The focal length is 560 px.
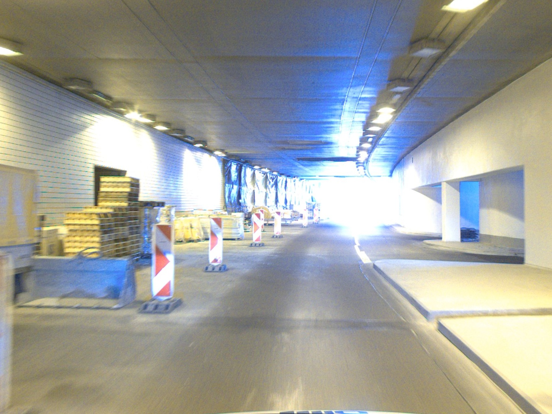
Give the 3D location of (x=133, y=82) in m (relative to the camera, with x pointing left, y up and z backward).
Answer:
(3.63, 3.04, -14.33)

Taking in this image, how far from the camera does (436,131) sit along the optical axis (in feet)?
75.4

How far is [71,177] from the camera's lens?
15556 millimetres

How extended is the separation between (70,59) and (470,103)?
439 inches

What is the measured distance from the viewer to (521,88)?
43.4 feet

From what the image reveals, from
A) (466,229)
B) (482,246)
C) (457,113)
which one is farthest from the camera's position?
(466,229)

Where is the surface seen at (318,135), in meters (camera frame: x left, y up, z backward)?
(-1.87, 3.02, -24.44)

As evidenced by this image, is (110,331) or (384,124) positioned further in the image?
(384,124)

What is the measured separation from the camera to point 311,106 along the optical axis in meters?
17.6

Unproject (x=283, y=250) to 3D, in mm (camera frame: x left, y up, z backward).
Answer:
(-236, -1395, -18679)

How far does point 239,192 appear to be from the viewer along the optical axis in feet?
136

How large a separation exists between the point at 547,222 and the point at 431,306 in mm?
5651

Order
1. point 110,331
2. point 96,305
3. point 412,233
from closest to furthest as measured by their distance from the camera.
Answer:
point 110,331, point 96,305, point 412,233

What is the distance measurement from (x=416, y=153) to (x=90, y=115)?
18510mm

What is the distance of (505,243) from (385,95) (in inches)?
309

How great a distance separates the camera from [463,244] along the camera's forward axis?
20.5 m

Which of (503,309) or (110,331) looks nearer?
(110,331)

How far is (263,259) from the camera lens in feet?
51.3

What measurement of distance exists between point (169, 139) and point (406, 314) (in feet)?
62.2

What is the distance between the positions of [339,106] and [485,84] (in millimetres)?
4784

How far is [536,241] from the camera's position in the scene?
40.8ft

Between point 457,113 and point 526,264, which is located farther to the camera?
point 457,113

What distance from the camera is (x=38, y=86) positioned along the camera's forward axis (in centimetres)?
1376
